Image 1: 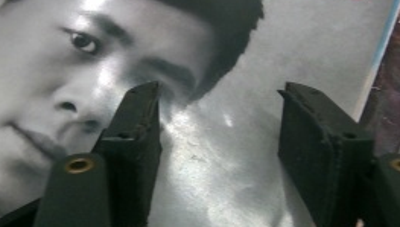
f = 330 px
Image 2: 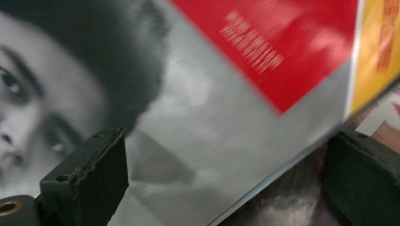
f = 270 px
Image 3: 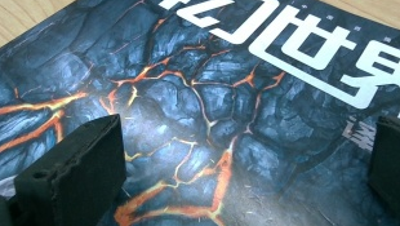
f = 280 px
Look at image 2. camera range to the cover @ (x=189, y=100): 10.3 cm.
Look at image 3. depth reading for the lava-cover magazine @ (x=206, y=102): 11.4 cm.
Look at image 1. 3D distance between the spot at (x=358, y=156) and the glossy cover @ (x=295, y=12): 7.4 cm.
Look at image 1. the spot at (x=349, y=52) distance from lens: 11.0 cm.
